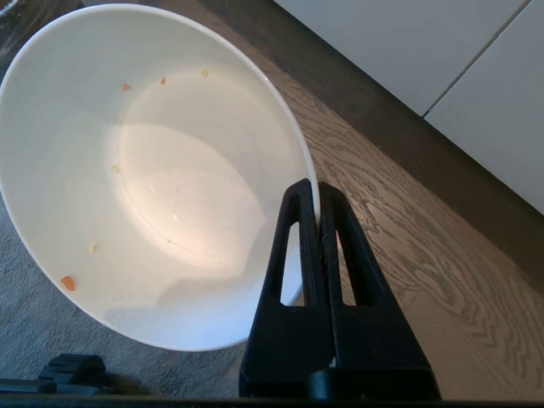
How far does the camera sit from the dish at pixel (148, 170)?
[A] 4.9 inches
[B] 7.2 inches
[B] 7.2 inches
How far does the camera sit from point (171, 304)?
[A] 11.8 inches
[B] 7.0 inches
[B] 7.0 inches
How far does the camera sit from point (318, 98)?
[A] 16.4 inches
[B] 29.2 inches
[B] 29.2 inches
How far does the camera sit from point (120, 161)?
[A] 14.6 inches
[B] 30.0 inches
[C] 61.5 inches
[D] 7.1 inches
[D] 7.1 inches
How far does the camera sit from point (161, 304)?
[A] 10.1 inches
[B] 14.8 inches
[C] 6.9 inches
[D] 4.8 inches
[C] 6.9 inches
